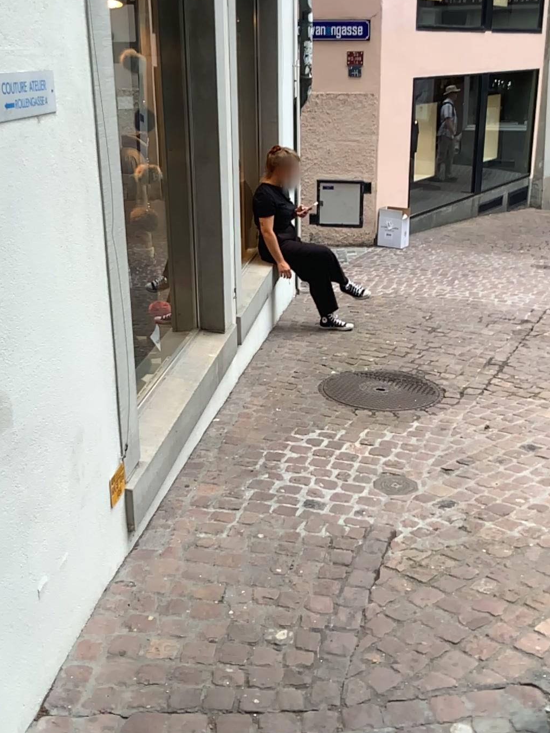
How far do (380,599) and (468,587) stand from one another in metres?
0.31

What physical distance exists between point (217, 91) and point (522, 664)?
3066mm

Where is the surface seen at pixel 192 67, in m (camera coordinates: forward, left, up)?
(4.24, 0.41, 1.48)

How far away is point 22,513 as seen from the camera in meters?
2.22

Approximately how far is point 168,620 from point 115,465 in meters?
0.58

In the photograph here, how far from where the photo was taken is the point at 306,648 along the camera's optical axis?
2.67m

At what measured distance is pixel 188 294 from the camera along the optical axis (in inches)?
183

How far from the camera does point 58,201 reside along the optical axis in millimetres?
2424

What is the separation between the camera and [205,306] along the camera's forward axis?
469 cm

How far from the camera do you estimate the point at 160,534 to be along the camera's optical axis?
3335mm

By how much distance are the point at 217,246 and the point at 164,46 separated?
41.2 inches

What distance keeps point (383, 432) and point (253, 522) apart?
1148 mm

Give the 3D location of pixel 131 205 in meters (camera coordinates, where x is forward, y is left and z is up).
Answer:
(4.17, 0.69, 0.78)

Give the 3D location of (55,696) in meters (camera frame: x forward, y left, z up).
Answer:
(2.45, 0.60, -0.91)

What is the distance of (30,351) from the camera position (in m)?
2.24

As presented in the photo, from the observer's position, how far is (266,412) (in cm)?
463

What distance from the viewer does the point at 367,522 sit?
11.3 feet

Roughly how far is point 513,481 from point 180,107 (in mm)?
2401
